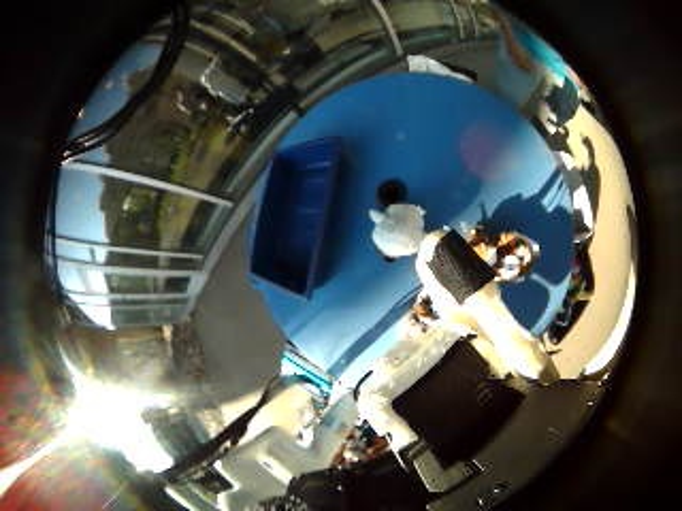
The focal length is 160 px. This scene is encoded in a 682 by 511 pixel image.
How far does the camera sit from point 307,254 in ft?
1.527

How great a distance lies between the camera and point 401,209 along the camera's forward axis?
1.017 feet

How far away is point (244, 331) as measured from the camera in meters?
1.743

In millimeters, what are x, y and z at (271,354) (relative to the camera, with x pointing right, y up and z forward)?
(-749, -1130, 1506)

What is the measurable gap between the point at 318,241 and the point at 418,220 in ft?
0.690

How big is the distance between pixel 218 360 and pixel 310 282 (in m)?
3.381

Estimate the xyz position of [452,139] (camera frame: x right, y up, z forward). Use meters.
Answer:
(0.286, 0.286, 0.304)

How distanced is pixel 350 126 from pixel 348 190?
0.238 metres

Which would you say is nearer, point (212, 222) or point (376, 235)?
point (376, 235)

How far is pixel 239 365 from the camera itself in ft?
5.866

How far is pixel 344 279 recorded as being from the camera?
1.359 feet

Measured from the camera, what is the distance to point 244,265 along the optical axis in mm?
1799

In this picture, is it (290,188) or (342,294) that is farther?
(290,188)

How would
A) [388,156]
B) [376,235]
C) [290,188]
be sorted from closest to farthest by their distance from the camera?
[376,235] < [388,156] < [290,188]

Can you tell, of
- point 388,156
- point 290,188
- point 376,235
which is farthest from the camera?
point 290,188

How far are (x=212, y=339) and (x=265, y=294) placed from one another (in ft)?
9.908

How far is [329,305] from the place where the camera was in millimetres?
427

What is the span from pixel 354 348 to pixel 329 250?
270 millimetres

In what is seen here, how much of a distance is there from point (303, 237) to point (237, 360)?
8.293 ft

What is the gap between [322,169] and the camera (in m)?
0.465

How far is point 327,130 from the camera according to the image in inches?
19.01

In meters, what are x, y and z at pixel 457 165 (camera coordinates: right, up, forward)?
(0.278, 0.206, 0.303)

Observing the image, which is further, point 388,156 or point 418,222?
point 388,156
